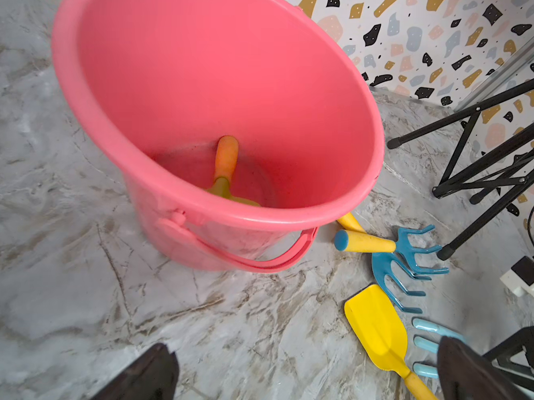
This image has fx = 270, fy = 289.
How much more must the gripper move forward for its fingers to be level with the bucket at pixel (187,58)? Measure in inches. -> The bucket at pixel (187,58) is 8.2 in ahead.
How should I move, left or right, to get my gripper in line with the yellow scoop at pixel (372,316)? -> I'm going with right.
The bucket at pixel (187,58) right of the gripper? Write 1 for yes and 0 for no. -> 0
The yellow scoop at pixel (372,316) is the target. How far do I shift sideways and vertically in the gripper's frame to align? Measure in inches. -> The gripper should go 3.3 in right and 7.5 in down.
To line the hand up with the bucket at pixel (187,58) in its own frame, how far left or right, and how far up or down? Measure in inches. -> The sideways and vertical offset from the gripper's axis to the bucket at pixel (187,58) is 4.2 in left and 3.4 in up.
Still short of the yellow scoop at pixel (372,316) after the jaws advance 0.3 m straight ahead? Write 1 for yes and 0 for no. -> 0
